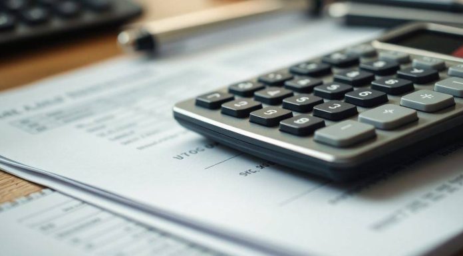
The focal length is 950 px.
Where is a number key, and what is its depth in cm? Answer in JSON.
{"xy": [334, 110], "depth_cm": 29.1}
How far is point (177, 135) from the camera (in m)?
0.327
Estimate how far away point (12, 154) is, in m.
0.315
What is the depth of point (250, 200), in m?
0.272
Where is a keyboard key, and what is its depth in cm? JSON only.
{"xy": [388, 116], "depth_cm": 28.3}
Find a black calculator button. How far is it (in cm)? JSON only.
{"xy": [301, 124], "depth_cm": 28.3}
